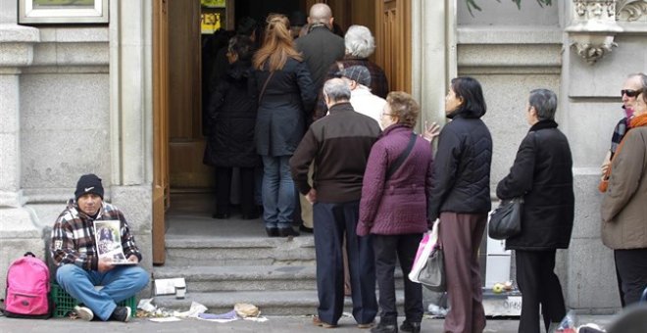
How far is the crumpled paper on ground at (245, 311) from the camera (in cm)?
1411.1
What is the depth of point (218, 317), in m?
13.980
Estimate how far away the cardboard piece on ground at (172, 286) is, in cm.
1442.4
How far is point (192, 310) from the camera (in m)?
14.085
